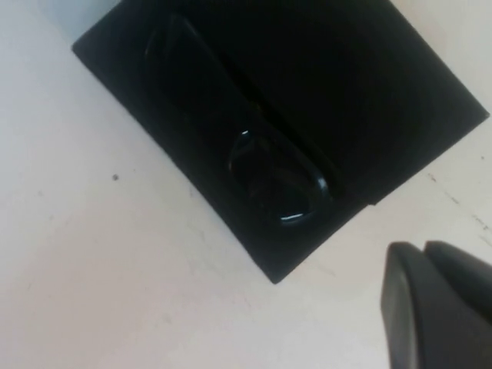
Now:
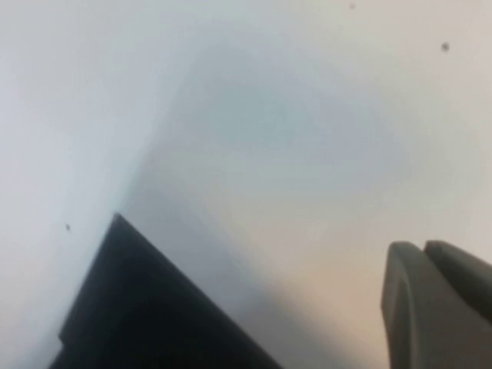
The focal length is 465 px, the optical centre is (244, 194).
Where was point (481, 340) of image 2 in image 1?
on the gripper
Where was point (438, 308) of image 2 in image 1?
on the gripper
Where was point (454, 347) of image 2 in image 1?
on the gripper
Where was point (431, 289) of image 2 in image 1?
on the gripper
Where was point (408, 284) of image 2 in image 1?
on the gripper
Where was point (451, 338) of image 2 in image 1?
on the gripper
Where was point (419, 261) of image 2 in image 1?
on the gripper
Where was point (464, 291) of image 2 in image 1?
on the gripper
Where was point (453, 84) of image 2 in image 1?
out of view
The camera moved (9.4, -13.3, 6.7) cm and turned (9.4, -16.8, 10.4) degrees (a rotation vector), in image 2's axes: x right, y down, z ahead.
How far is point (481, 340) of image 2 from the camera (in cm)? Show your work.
Match in image 1: it moves with the camera, so can't triangulate
Depth by eye ~ 7.7 cm
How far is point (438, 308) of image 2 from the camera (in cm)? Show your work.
Match in image 1: it moves with the camera, so can't triangulate
Depth by eye ~ 8.7 cm
